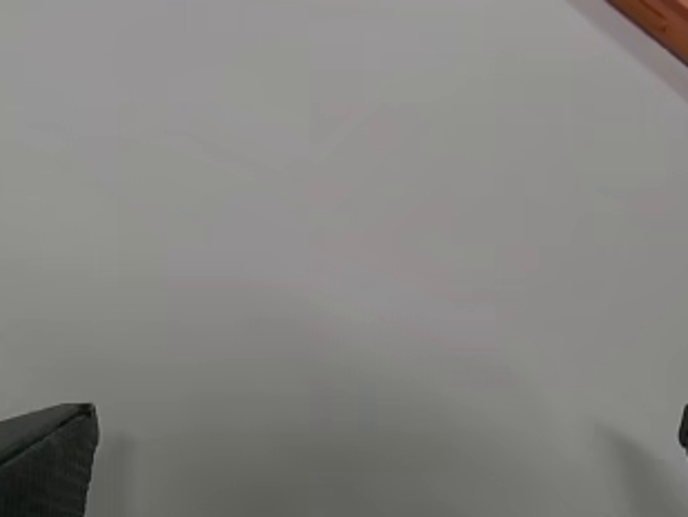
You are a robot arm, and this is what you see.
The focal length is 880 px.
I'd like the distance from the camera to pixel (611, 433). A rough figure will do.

Roughly 0.12 meters

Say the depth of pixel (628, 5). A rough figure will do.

Roughly 0.20 meters

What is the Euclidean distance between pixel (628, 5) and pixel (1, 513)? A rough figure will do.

Roughly 0.18 meters

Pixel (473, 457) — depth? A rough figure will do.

Roughly 0.12 meters

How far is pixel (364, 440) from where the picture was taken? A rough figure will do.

Roughly 0.12 meters

